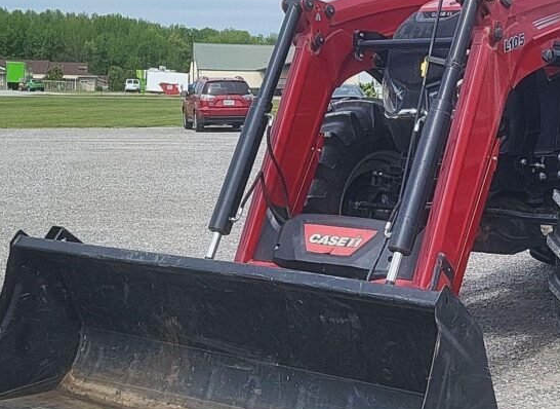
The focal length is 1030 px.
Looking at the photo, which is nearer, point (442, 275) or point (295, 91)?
point (442, 275)

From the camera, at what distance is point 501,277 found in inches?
302

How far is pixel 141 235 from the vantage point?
982 centimetres

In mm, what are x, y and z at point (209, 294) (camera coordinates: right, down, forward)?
(-291, 375, 4364)

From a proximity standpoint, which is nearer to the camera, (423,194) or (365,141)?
(423,194)

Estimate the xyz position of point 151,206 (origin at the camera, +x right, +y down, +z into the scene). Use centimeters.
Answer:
(-148, 2, 1216)

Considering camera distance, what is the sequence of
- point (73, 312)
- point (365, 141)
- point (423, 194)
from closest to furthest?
point (423, 194) < point (73, 312) < point (365, 141)

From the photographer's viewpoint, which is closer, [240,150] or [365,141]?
[240,150]

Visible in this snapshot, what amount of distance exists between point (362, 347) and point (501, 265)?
14.8 feet

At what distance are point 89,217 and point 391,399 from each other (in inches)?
306

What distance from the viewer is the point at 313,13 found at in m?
5.22

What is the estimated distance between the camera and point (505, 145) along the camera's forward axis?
539 centimetres

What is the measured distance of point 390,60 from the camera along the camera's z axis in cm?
529

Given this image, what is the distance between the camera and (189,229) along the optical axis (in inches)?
403

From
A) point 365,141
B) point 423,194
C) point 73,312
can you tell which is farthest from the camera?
point 365,141

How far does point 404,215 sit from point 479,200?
0.52m

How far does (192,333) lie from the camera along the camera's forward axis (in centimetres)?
453

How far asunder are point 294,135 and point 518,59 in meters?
1.24

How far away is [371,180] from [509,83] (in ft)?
5.08

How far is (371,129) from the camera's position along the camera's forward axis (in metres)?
6.04

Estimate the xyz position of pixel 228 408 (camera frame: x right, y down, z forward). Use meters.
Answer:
(-0.21, 0.83, 4.28)

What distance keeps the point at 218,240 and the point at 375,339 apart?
3.60 ft

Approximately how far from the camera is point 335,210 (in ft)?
19.4
